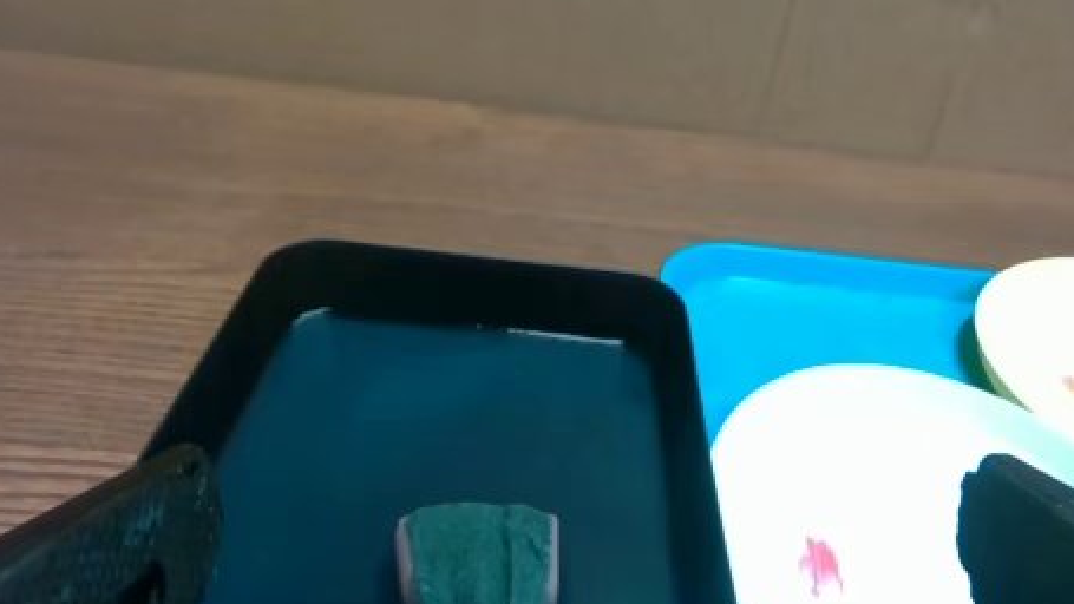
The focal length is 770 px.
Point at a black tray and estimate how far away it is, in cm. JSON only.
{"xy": [414, 381], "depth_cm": 33.2}
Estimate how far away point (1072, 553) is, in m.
0.075
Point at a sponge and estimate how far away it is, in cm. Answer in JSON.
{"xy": [477, 548], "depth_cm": 23.7}
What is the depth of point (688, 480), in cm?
28.8
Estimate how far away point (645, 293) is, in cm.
34.9
